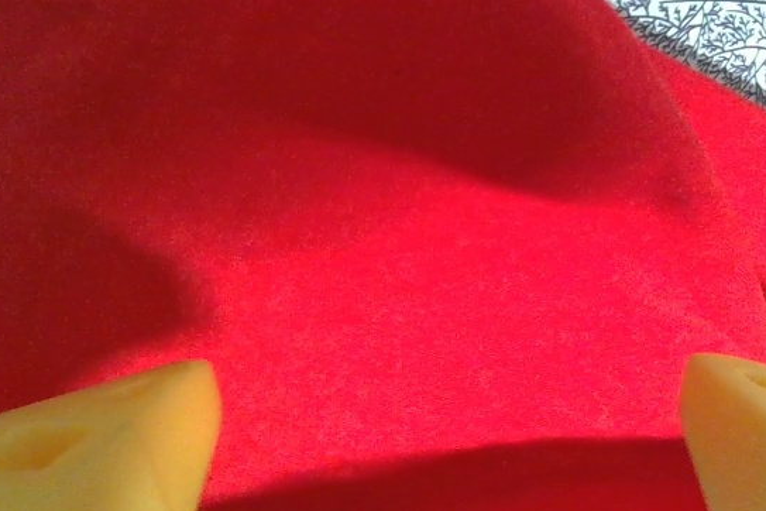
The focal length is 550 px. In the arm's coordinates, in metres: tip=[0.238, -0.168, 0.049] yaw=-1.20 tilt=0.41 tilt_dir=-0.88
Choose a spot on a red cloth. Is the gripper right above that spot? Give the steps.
Red cloth: pixel (318, 141)
Spot straight below the gripper: (391, 293)
Error right in the image ~ -0.014 m
Error up in the image ~ 0.036 m
Image right, in the arm's axes = (cos(yaw), sin(yaw)) = (cos(-1.20), sin(-1.20)) = (0.362, -0.932)
Image up, in the arm's axes = (-sin(yaw), cos(yaw)) = (0.932, 0.362)
Move = error right * image right + error up * image up = -0.014 * (0.362, -0.932) + 0.036 * (0.932, 0.362) = (0.028, 0.026) m
Goal = tip + move = (0.238, -0.168) + (0.028, 0.026) = (0.266, -0.142) m
Distance to move = sqrt(0.028**2 + 0.026**2) = 0.038 m
Lined up (within 0.02 m)? 0.038 >= 0.02, so no
